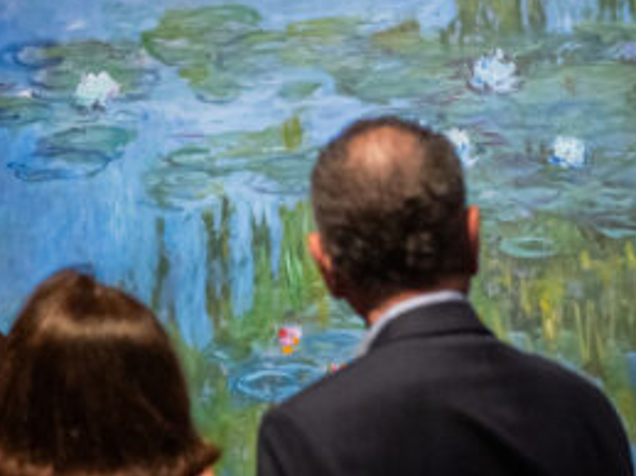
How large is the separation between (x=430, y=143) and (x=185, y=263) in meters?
2.00

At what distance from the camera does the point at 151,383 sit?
6.09ft

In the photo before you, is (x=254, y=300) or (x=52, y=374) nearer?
(x=52, y=374)

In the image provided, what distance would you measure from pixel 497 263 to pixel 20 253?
1220 millimetres

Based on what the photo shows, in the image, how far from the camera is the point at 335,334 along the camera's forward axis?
12.8 ft

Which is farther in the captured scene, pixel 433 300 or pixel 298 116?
pixel 298 116

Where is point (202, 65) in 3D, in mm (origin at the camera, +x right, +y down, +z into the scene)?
(-293, -439, 3834)

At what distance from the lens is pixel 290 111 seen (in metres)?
3.86

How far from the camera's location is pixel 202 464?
73.7 inches

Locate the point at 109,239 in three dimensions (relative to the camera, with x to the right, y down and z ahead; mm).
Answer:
(-529, 3, 3826)

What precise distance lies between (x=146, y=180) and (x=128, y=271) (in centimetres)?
23

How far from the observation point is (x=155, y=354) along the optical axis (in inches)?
73.5

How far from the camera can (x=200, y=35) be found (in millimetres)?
3837

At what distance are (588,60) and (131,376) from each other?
238 cm

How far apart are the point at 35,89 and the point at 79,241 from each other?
0.40 meters

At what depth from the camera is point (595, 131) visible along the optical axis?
3937 mm

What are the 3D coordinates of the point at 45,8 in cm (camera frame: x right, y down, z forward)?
(-68, -58, 379)

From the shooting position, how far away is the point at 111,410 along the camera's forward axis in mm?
1838

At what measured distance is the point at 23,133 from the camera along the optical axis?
3.79 m

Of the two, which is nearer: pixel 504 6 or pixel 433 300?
pixel 433 300

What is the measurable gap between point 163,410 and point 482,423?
1.29ft
